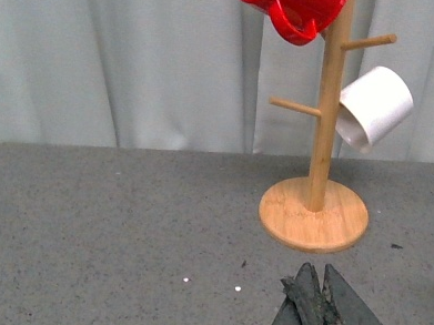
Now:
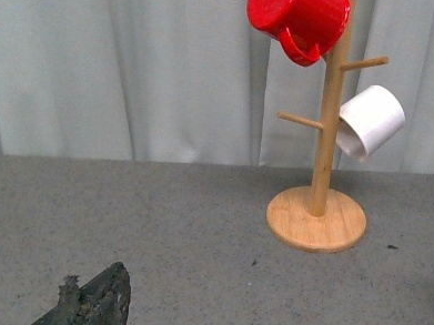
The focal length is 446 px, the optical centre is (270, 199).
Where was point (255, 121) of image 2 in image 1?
[249, 105]
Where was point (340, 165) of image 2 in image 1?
[340, 153]
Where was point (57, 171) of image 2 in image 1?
[34, 159]
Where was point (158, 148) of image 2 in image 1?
[143, 134]
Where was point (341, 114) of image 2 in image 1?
[341, 100]
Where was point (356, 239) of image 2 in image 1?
[357, 237]
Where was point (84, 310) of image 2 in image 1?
on the gripper
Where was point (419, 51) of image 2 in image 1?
[429, 28]
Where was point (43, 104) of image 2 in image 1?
[17, 86]
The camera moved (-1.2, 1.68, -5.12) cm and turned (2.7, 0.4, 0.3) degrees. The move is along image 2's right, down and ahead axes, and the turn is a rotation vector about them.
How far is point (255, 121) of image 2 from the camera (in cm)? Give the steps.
In image 1: (249, 105)
Lens distortion: small
With the camera's turn undone = (249, 105) rotated by (-2.7, -0.4, -0.3) degrees = (246, 127)
Shift in x = 246 − 255 = -9 px, too small to triangulate
Depth ≈ 67.1 cm
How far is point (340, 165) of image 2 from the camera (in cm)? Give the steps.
In image 1: (340, 153)
Lens distortion: small
With the camera's turn undone = (340, 153) rotated by (-2.7, -0.4, -0.3) degrees = (336, 174)
Shift in y = 174 − 165 = 9 px, too small to triangulate
Depth ≈ 71.0 cm
